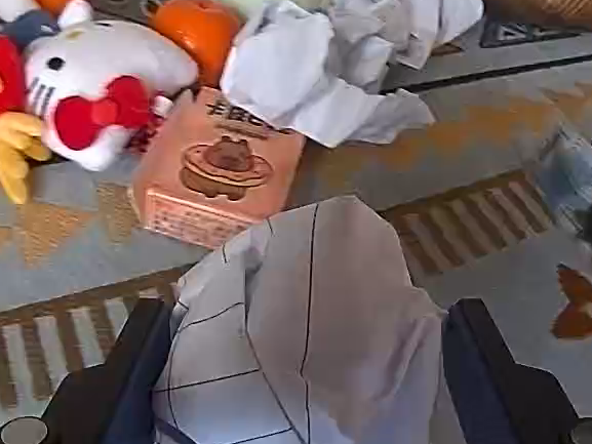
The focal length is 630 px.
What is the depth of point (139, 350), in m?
0.100
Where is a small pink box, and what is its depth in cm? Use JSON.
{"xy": [218, 171], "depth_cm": 19.4}
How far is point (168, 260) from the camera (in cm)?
19.0
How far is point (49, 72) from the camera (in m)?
0.194
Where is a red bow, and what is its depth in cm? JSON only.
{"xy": [126, 107], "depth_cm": 19.4}
